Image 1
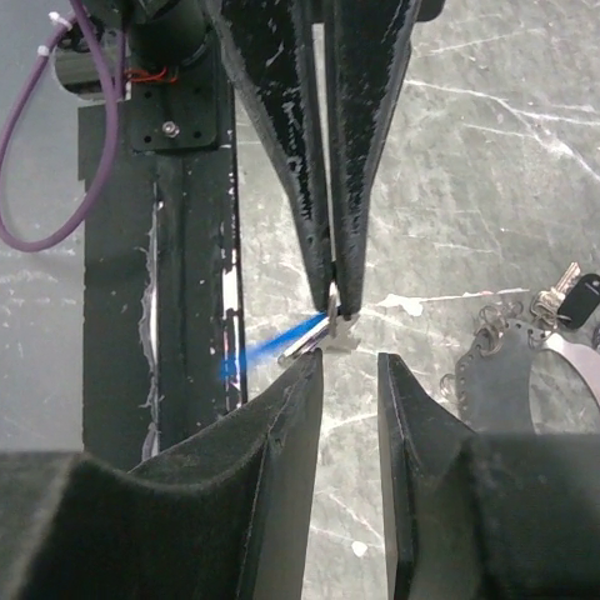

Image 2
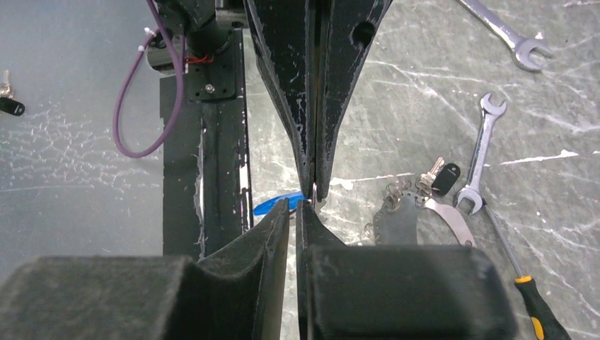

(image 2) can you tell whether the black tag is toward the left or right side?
right
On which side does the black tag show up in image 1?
right
